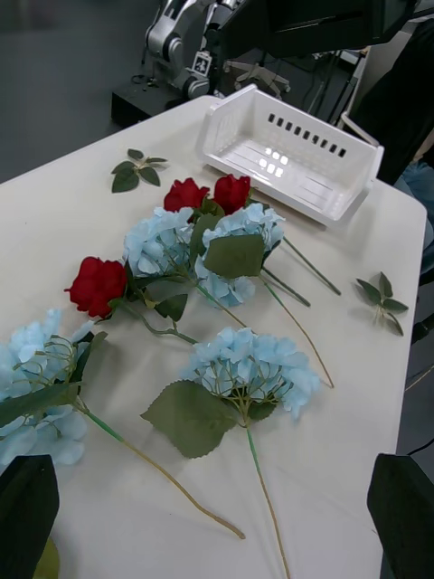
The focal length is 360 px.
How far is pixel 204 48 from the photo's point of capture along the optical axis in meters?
1.899

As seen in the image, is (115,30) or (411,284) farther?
(115,30)

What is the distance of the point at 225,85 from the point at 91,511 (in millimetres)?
3487

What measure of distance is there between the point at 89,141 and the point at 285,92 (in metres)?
2.253

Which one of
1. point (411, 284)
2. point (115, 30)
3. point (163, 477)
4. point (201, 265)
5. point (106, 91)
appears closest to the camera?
point (163, 477)

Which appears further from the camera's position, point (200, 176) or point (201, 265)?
point (200, 176)

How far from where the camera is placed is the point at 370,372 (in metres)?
0.541

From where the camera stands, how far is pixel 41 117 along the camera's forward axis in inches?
84.22

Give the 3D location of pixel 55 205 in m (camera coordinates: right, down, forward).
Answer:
(-0.267, -0.140, 0.591)

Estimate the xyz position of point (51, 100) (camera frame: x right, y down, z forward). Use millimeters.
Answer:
(-1066, -1235, 2293)

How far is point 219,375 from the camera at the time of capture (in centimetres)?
41.5

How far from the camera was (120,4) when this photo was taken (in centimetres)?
401.6

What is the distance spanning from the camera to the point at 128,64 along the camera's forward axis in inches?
117.70

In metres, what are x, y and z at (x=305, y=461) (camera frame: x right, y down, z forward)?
(0.108, 0.208, 0.424)

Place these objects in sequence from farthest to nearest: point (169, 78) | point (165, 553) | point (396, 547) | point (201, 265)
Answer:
point (169, 78)
point (201, 265)
point (165, 553)
point (396, 547)

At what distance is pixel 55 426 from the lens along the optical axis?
1.213ft

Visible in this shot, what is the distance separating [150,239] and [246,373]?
0.694ft

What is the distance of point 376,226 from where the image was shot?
0.829 meters

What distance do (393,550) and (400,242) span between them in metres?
0.831

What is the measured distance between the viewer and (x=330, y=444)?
44.7 cm

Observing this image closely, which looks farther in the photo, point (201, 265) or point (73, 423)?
point (201, 265)

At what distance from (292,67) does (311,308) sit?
4272 mm

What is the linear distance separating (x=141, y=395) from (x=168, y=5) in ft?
7.029
